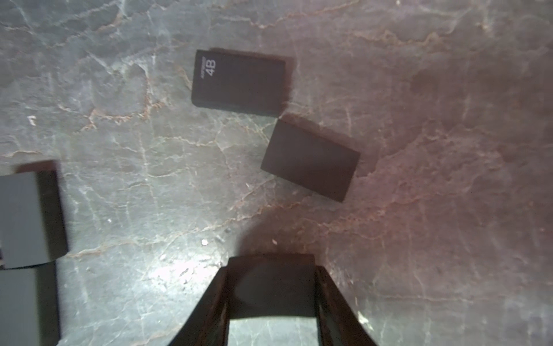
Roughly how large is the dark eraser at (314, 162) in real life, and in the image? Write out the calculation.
Physical size ~ 4.4 cm
Edge pixels: (268, 143), (351, 178)
Apparent size = sqrt((351 - 268)**2 + (178 - 143)**2) = 90 px
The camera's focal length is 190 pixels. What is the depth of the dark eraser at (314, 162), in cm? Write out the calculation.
Distance = focal length * physical size / apparent size = 190 * 4.4 / 90 = 9.3 cm
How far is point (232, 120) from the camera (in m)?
0.105
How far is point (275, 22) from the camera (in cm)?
10.4
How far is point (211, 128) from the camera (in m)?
0.105
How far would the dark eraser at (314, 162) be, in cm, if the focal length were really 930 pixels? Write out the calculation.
Distance = focal length * physical size / apparent size = 930 * 4.4 / 90 = 45.5 cm
